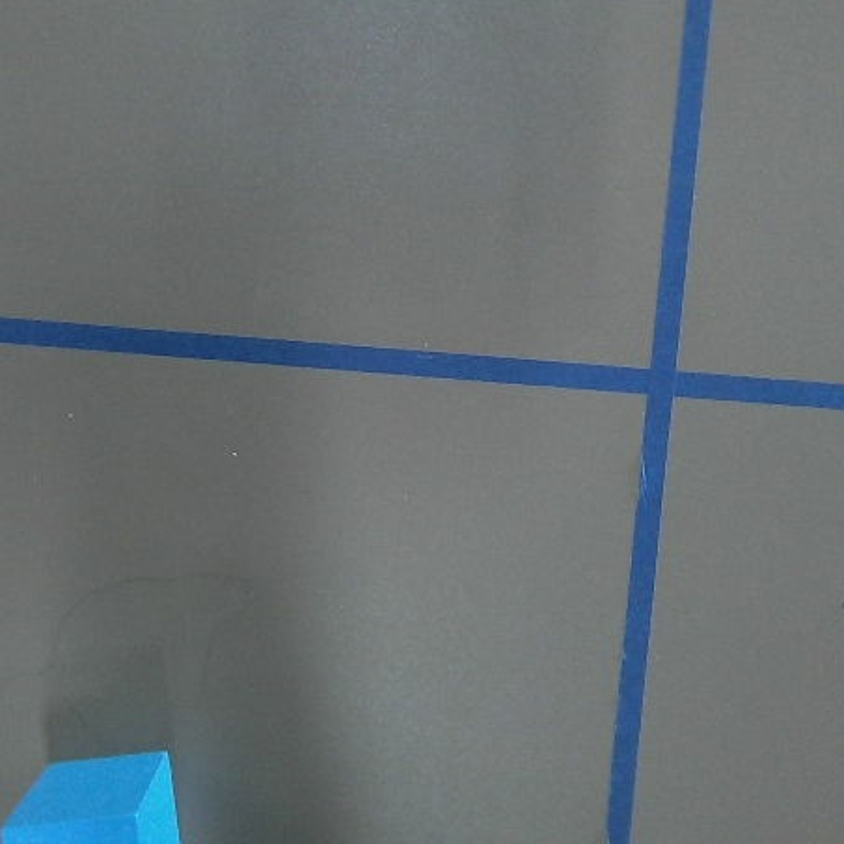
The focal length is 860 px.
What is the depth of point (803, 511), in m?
0.345
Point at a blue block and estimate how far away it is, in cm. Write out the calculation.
Pixel: (107, 798)
Edges: (25, 798), (174, 798)
Size in pixels = 174 − 25 = 149 px
True size ≈ 5.5 cm
Distance from the camera = focal length × true size / size in pixels = 860 × 5.5 / 149 = 31.7 cm
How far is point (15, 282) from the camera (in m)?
0.338
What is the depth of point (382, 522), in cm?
34.4
